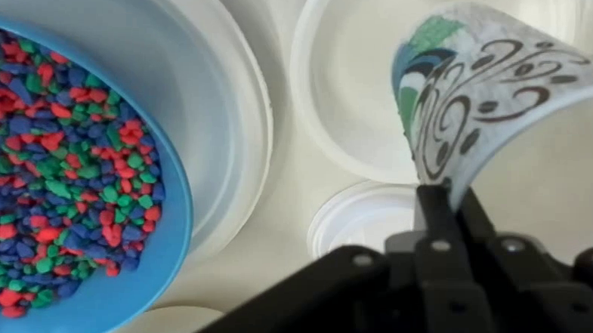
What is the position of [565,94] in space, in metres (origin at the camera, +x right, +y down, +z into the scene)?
(0.071, -0.019, 0.141)

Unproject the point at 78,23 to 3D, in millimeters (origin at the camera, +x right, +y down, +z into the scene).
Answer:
(-95, -63, 252)

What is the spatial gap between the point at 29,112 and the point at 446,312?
7.98 inches

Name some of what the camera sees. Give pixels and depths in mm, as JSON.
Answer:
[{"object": "patterned paper cup", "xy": [496, 89], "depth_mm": 160}]

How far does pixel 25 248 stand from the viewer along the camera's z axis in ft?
0.90

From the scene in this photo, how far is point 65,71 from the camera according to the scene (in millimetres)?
227

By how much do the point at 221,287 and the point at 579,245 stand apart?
0.788 ft

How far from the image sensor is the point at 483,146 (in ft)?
0.48

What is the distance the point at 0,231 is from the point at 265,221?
140 millimetres

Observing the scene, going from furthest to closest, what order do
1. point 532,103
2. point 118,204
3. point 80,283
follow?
point 80,283
point 118,204
point 532,103

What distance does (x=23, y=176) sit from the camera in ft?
0.83

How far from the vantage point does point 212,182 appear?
0.993 feet

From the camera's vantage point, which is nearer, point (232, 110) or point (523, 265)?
point (523, 265)

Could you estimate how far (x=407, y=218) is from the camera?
34.0 cm

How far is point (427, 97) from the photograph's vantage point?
7.47 inches

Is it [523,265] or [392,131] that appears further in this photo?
[392,131]

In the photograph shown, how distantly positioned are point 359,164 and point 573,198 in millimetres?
133

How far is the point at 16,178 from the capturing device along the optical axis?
25.6cm
